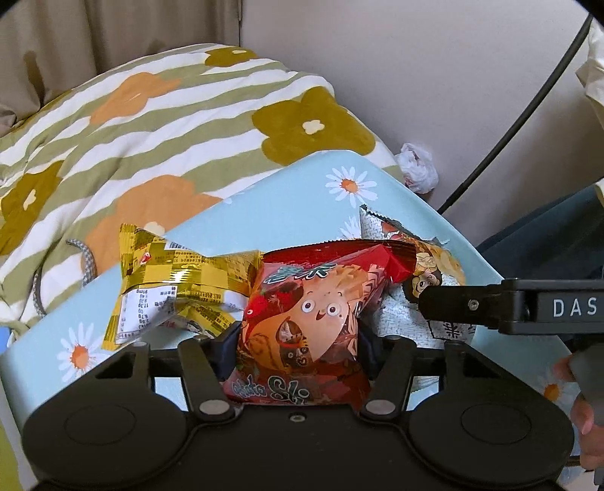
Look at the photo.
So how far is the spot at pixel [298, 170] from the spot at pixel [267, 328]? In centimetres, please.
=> around 17.8 cm
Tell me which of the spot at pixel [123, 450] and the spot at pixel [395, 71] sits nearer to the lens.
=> the spot at pixel [123, 450]
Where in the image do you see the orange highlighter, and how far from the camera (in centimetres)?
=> no orange highlighter visible
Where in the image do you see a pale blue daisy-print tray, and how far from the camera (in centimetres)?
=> [302, 204], 23.5 cm
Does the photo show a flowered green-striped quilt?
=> yes
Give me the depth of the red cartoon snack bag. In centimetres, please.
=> around 11.9 cm
